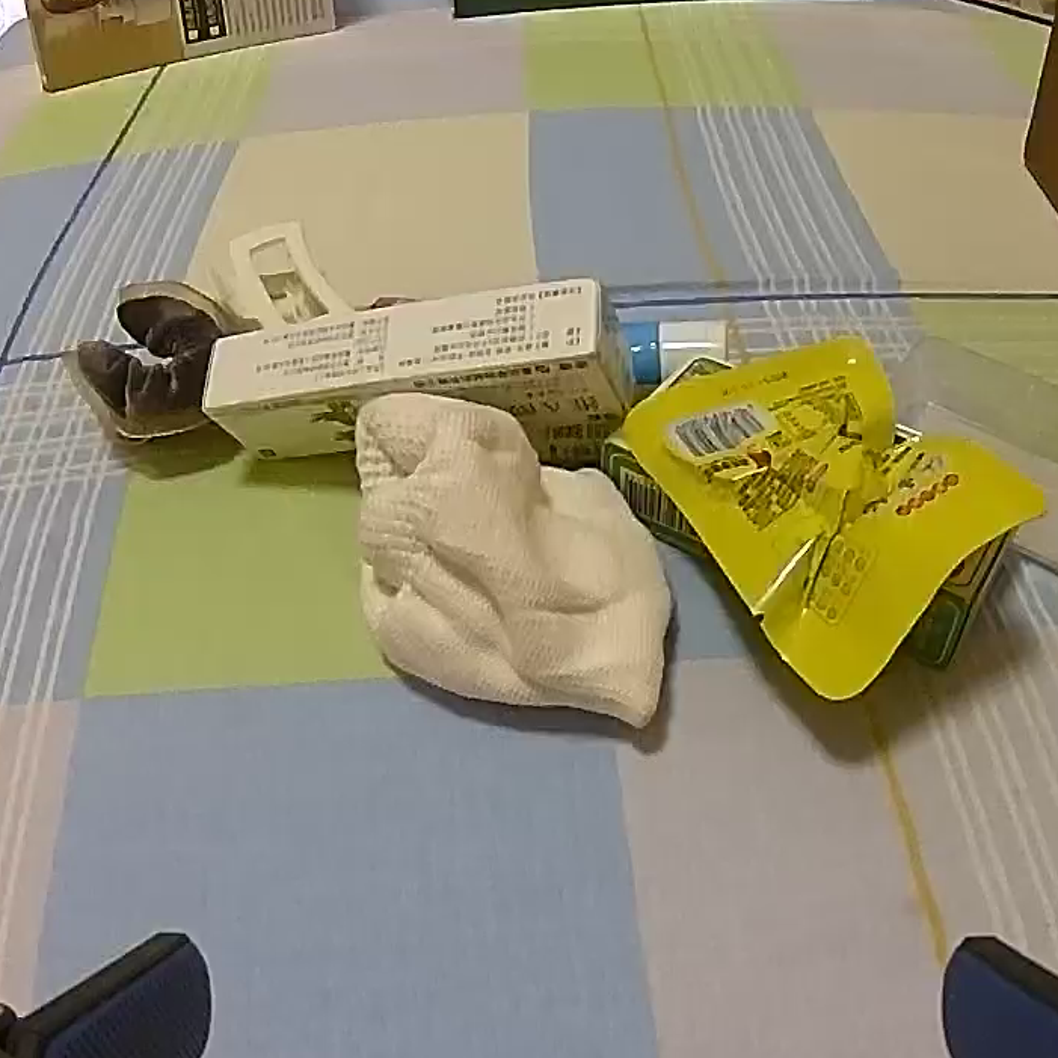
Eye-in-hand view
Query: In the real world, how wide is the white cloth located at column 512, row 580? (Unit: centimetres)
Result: 8.2 cm
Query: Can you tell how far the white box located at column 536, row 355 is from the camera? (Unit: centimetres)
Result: 29.8 cm
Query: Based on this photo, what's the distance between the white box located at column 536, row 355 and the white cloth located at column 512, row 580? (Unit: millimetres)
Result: 70 mm
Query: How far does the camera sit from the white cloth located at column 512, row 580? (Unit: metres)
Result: 0.269 m
